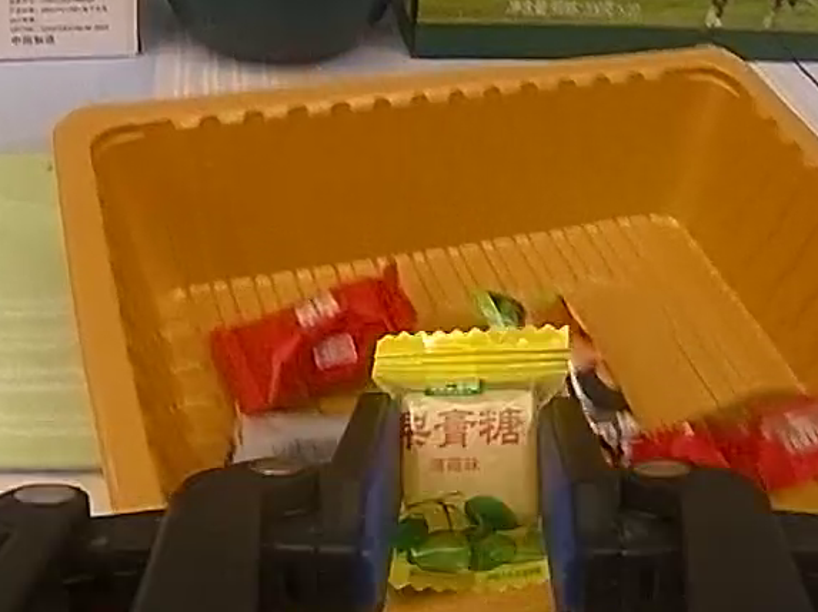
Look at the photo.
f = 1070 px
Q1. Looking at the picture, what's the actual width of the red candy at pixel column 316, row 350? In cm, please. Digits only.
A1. 3.0

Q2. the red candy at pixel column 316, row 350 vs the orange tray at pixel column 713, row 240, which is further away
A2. orange tray

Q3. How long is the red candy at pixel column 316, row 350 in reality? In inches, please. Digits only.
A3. 2.6

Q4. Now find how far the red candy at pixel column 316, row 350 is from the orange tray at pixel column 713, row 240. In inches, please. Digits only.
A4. 7.0

